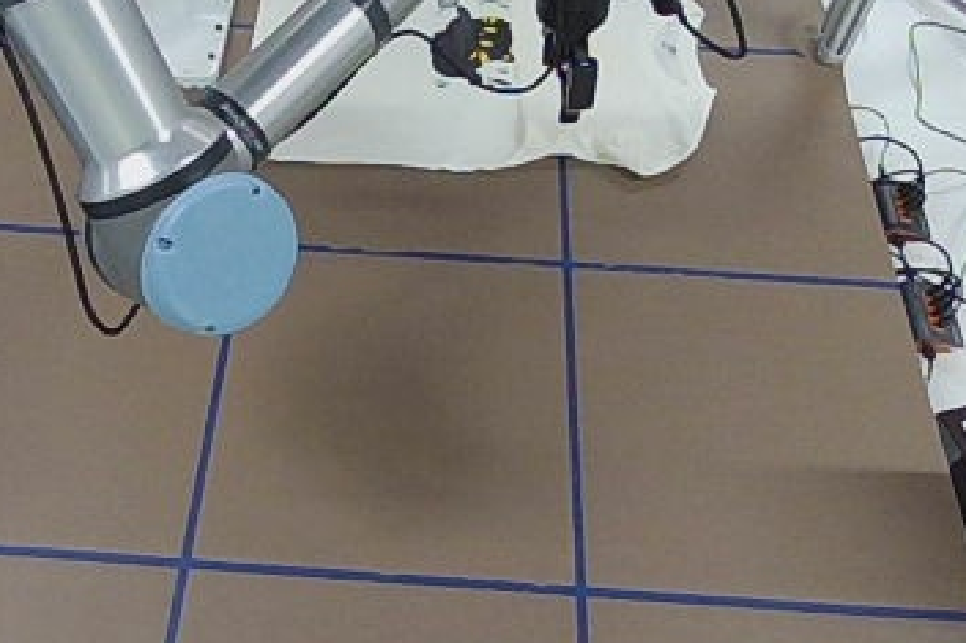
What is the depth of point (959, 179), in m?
1.451
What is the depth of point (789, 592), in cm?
100.4
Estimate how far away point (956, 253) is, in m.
1.346
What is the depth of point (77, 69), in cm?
65.0
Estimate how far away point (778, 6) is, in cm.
150.4
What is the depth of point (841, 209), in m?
1.283
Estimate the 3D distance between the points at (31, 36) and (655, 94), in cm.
97.1
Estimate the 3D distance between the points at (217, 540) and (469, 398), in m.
0.312
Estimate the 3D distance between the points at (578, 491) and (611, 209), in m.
0.392
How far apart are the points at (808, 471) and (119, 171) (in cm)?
80.0
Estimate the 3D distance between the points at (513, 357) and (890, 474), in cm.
41.6
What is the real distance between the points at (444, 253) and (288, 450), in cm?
31.8
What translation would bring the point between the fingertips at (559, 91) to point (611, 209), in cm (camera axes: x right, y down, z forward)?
9.4, 12.0, 15.7
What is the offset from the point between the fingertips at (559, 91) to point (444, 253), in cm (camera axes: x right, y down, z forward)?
-12.1, 17.7, 11.5
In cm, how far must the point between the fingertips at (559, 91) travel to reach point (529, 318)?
26.5
